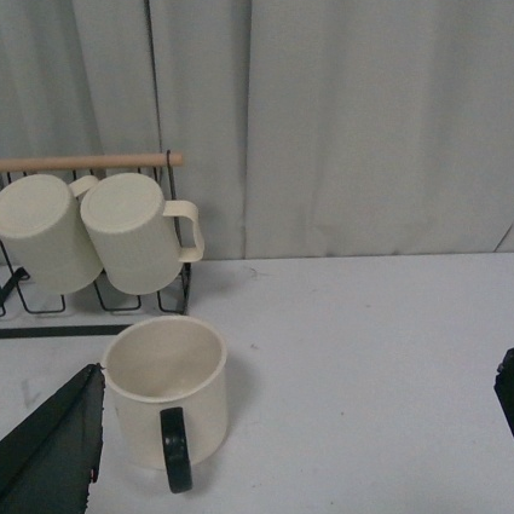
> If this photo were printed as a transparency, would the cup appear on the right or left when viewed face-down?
Right.
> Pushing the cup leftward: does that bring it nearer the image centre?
No.
